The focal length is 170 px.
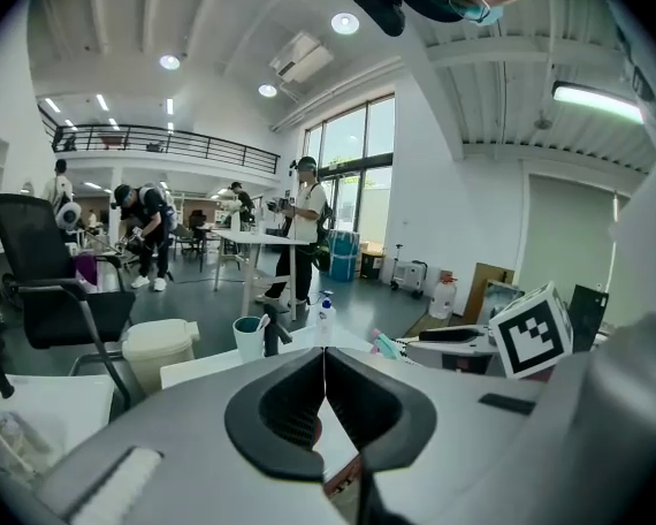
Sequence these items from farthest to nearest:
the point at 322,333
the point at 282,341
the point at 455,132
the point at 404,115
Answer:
the point at 404,115, the point at 455,132, the point at 322,333, the point at 282,341

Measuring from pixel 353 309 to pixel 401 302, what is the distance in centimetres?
85.8

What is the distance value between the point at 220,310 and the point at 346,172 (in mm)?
4075

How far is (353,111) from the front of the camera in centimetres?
378.1

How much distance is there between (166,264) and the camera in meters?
1.677

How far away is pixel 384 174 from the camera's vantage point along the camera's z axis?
3.505 m

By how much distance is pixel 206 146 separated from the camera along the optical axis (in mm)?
4025

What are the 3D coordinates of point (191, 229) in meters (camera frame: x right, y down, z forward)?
(-3.199, -0.779, 3.403)

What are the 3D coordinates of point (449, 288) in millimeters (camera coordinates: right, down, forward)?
(1574, 334, 2004)

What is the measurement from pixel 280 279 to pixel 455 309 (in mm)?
2829

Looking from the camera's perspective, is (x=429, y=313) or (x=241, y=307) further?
(x=429, y=313)

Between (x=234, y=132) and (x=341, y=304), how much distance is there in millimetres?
6152

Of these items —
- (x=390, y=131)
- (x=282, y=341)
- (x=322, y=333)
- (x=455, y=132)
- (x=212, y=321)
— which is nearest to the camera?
(x=282, y=341)

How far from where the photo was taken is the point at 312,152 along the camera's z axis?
4.990 metres

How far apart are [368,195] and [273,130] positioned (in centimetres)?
457.9

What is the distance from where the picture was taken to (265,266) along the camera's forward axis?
3469mm

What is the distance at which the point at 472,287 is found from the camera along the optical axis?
228.1 cm

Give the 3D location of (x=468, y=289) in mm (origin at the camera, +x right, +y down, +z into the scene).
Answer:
(2254, 430, 2357)

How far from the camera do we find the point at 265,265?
351.7 cm

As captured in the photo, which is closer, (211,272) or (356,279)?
(211,272)

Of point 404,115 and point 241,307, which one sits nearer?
point 241,307

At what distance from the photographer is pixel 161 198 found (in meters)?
1.447

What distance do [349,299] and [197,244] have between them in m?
3.364
